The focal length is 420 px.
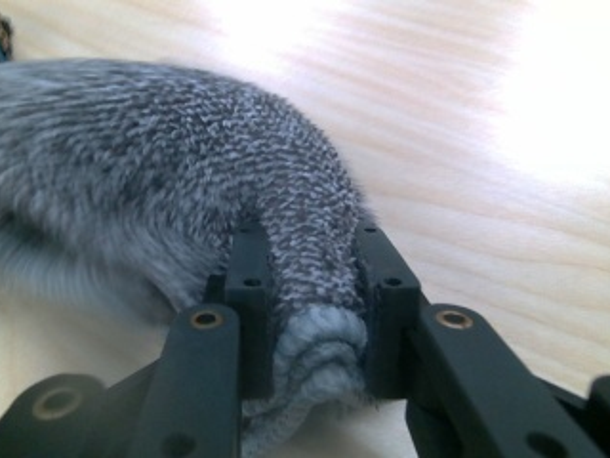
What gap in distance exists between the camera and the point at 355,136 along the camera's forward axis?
0.16 metres

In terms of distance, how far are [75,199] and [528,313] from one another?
13.1 cm

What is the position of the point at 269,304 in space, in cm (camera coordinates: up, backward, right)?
(-1.4, -7.6, -0.7)

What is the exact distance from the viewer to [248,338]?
0.07 metres

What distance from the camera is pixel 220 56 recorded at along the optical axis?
0.598 ft

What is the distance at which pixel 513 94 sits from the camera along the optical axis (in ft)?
0.58

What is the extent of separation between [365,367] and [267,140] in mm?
55

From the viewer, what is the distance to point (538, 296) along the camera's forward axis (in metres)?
0.13

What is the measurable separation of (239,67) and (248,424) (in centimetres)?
14.7

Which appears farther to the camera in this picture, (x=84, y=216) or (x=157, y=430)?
(x=84, y=216)

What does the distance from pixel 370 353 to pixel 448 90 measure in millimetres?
134

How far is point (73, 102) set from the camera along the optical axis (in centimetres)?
9.3

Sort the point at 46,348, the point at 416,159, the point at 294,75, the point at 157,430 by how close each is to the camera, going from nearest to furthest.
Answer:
the point at 157,430, the point at 46,348, the point at 416,159, the point at 294,75

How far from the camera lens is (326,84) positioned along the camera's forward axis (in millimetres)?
175

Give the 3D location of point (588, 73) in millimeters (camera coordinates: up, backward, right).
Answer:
(65, -183, 117)

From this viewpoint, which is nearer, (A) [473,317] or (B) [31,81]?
(A) [473,317]

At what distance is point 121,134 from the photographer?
0.09 m

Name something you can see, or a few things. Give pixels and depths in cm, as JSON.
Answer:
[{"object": "grey cloth", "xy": [151, 180], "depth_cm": 9.5}]
